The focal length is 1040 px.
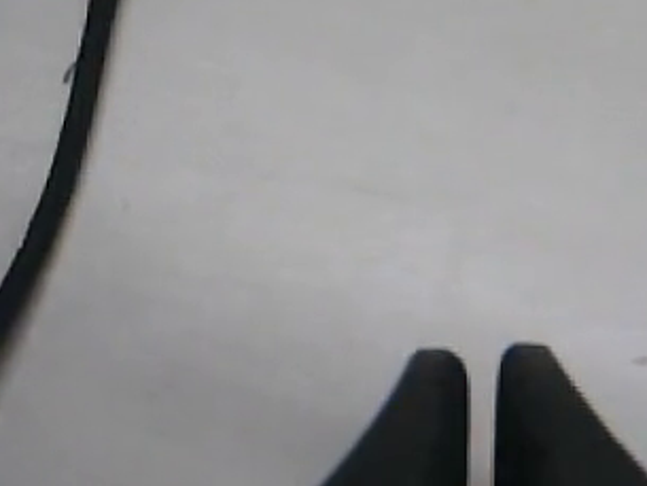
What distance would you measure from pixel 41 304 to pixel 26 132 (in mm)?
44

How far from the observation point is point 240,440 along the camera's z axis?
10.21 inches

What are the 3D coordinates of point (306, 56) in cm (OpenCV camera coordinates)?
(-0.4, -4.8, 26.9)

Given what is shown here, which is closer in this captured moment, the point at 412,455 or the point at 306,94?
the point at 412,455

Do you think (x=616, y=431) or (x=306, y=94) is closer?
(x=616, y=431)

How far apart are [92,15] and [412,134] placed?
0.088m

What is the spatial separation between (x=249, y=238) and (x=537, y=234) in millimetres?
72

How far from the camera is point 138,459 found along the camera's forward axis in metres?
0.262

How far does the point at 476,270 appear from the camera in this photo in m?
0.257

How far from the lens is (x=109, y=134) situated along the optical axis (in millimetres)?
274

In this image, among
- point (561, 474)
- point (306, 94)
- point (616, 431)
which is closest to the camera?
point (561, 474)

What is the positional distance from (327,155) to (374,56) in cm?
2.9

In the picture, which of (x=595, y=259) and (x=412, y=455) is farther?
(x=595, y=259)

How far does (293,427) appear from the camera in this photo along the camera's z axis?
0.846 feet

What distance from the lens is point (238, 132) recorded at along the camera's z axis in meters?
0.269

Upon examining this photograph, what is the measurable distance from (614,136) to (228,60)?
101mm

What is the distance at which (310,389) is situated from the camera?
0.259 m

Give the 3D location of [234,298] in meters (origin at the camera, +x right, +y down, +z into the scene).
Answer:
(-0.022, 0.013, 0.264)

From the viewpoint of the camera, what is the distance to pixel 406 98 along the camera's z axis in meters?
0.264

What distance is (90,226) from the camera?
27.1 cm

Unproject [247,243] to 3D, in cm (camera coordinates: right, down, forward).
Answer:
(-1.9, 0.0, 26.5)

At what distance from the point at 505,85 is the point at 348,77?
40 millimetres

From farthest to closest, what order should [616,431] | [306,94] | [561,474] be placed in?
[306,94]
[616,431]
[561,474]
